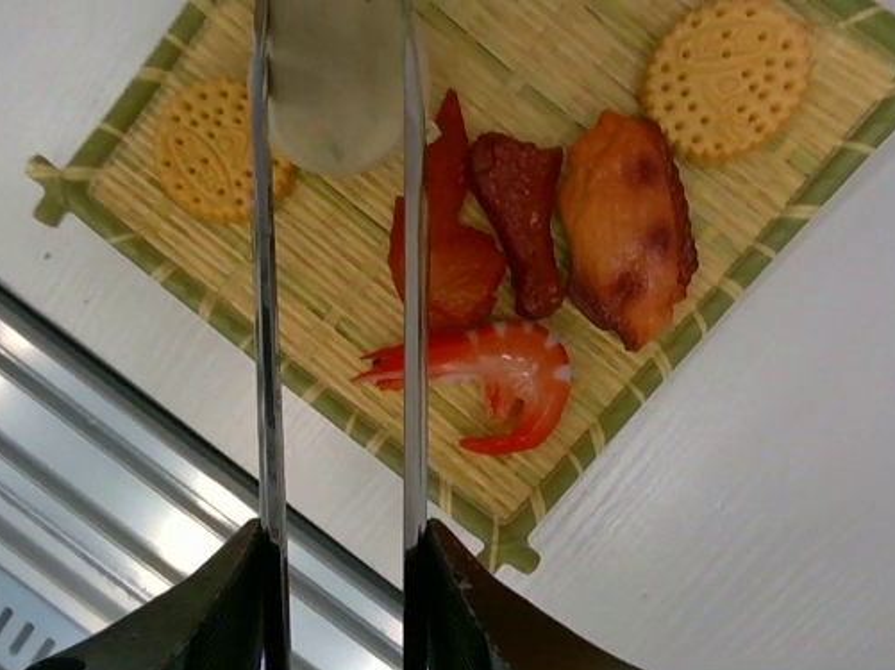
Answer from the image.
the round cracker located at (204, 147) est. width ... 0.03 m
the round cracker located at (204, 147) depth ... 0.24 m
